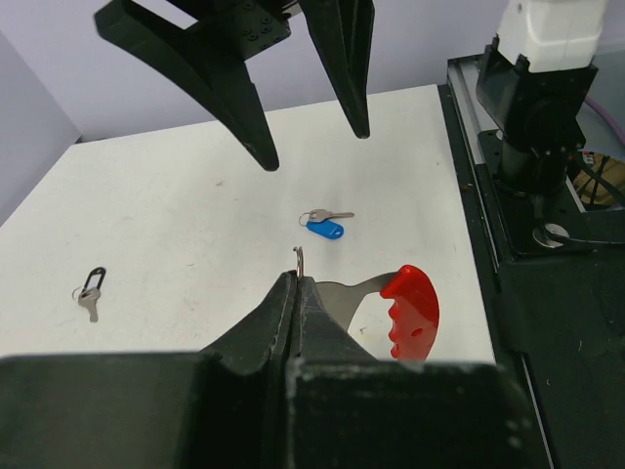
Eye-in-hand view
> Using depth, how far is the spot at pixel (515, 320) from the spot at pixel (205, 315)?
about 30 centimetres
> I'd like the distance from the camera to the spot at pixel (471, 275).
about 36 centimetres
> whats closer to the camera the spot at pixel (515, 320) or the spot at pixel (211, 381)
the spot at pixel (211, 381)
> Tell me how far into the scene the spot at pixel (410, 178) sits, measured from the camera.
about 47 centimetres
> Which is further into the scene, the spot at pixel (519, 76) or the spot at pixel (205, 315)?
the spot at pixel (205, 315)
